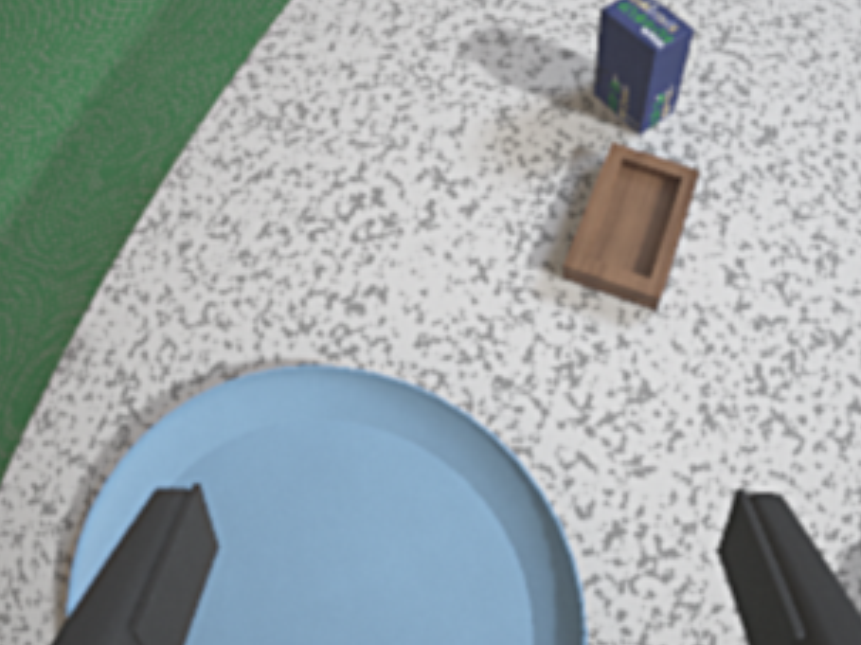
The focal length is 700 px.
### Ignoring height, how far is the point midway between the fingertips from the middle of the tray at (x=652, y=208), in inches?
8

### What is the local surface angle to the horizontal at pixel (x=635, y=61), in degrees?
90

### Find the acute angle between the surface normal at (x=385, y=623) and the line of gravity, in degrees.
0

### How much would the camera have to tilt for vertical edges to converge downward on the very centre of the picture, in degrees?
24

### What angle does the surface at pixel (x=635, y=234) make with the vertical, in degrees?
90

